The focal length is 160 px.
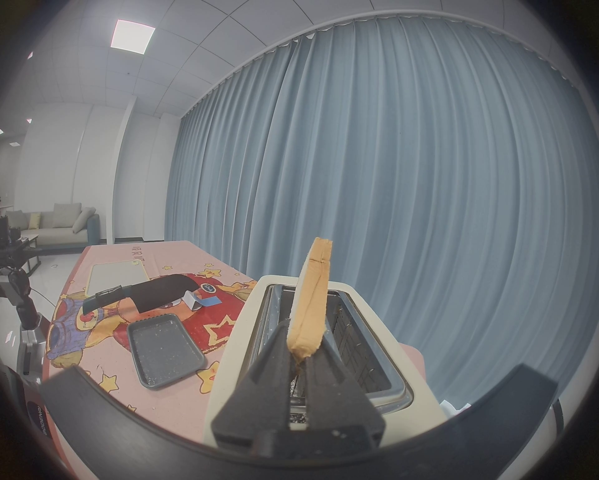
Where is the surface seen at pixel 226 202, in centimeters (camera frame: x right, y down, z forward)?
(-69.4, -35.8, 145.5)

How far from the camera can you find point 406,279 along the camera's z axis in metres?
0.695

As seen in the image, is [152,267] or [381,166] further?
[381,166]

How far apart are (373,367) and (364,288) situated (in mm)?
803

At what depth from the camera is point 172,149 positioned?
8.738 ft

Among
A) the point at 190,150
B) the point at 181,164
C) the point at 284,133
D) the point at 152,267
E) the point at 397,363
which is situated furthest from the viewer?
the point at 181,164

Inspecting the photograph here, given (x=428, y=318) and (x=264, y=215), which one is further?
(x=264, y=215)

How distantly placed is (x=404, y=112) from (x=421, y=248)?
0.726 m

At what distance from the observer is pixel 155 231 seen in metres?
2.775

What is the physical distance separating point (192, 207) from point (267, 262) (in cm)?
157.0

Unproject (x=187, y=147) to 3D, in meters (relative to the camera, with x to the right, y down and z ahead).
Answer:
(-1.919, -1.581, 2.199)

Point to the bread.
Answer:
(310,300)

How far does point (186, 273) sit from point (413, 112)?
1.263 meters

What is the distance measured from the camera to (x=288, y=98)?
1.017 metres

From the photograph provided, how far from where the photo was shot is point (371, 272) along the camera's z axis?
0.793 meters

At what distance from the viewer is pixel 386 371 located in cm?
7.6

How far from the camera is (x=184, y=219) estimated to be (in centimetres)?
216.1

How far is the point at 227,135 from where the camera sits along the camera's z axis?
142.1cm
